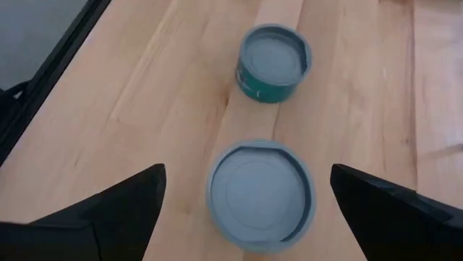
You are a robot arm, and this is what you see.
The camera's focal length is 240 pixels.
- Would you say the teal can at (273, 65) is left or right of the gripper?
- Right
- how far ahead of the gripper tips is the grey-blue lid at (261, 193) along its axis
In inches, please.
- 1 in
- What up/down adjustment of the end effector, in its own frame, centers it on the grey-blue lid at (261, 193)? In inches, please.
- Down by 1 in
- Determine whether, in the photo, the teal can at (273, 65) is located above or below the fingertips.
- Above
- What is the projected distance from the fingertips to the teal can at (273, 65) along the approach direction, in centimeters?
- 12 cm
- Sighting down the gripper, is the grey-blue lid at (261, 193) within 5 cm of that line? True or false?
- True
